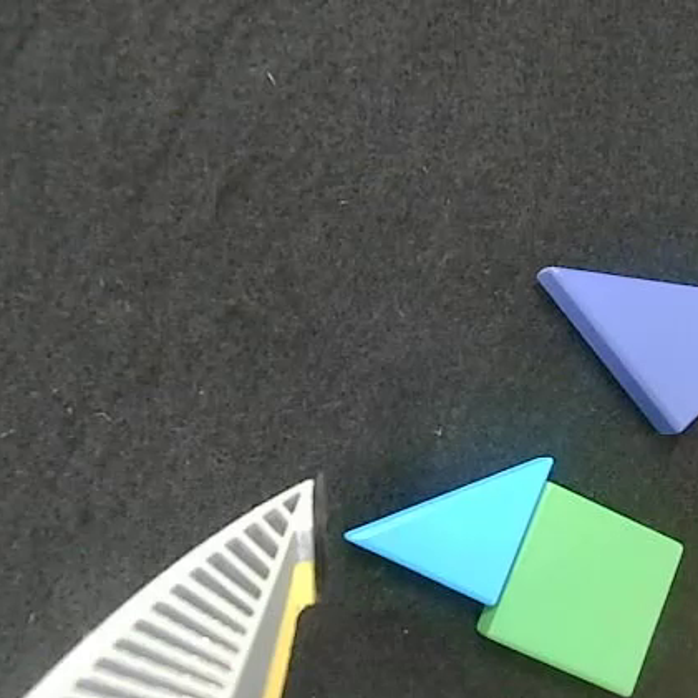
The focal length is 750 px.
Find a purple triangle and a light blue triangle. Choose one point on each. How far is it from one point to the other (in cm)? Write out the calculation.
Purple triangle: pixel (675, 340), depth ~ 16.8 cm
Light blue triangle: pixel (456, 531), depth ~ 15.3 cm
Difference across the image ~ 6.4 cm
Depth difference = 16.8 - 15.3 = 1.5 cm
Straight-line distance = sqrt(difference across the image**2 + depth difference**2) = sqrt(6.4**2 + 1.5**2) = 6.6 cm
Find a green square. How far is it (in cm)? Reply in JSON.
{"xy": [581, 584], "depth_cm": 15.7}
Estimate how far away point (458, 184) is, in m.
0.169
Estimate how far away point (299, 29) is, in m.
0.165
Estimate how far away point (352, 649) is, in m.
0.156
